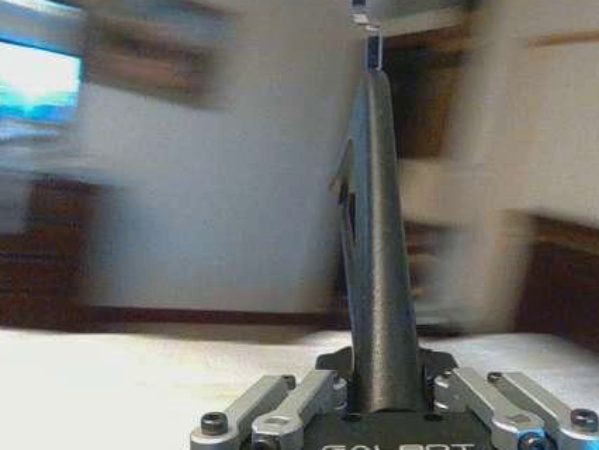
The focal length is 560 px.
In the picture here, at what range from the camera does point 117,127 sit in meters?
3.232

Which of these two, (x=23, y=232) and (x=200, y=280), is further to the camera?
(x=200, y=280)

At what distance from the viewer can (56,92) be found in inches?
118.82

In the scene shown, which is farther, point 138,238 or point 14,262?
point 138,238

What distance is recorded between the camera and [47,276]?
112.93 inches

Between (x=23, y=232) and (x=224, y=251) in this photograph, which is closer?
(x=23, y=232)

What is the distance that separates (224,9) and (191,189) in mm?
1102

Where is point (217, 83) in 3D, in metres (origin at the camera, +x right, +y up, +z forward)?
(-0.499, 0.869, 3.489)

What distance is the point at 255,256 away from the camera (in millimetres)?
3848

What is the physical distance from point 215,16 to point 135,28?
0.483 m

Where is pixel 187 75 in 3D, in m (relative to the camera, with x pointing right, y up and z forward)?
(-0.655, 0.888, 3.376)

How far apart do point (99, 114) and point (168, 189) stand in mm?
572

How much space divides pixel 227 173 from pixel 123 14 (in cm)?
107.7

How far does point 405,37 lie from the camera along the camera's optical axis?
3.368m

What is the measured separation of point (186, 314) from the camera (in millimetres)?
3673

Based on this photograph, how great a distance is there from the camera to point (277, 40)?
3.613 metres

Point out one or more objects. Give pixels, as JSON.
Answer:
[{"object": "clothes hanger", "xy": [376, 246]}]

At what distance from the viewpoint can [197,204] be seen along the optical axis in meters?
3.576
